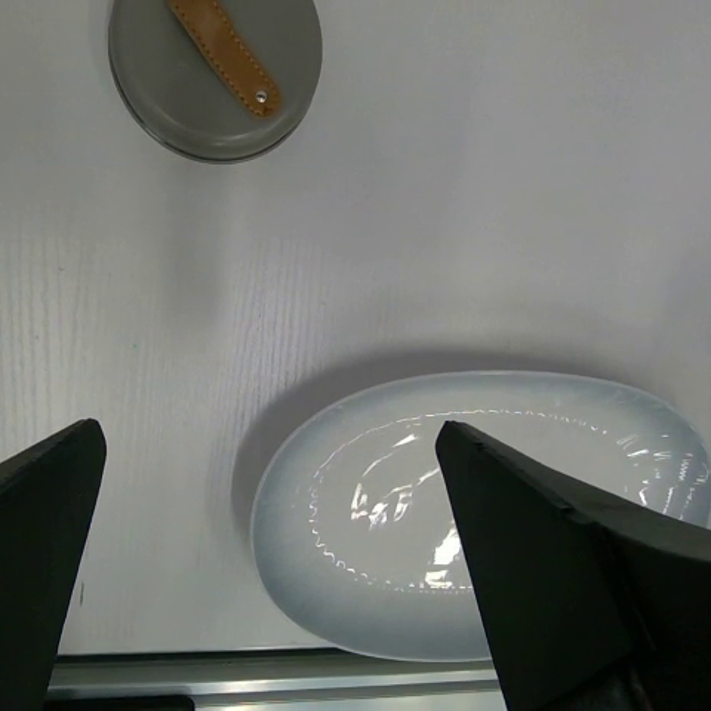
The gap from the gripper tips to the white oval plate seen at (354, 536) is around 10 in.
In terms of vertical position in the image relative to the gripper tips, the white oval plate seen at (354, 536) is further down.
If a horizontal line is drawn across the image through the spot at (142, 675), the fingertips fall above it.
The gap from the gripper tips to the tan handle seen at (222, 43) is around 9 in.
